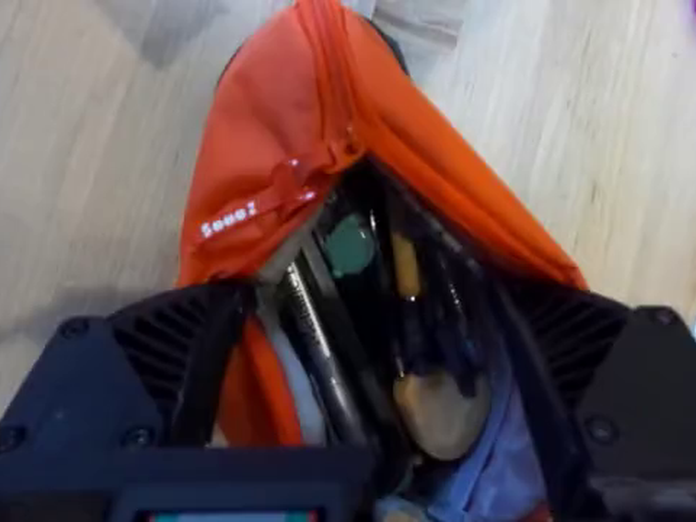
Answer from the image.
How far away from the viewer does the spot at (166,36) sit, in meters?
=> approximately 0.237 m
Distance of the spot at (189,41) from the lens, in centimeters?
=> approximately 23.9 cm
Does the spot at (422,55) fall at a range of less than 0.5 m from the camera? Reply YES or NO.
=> YES
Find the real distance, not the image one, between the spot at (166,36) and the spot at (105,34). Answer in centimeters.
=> approximately 2.5 cm
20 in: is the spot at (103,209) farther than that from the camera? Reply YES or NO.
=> NO
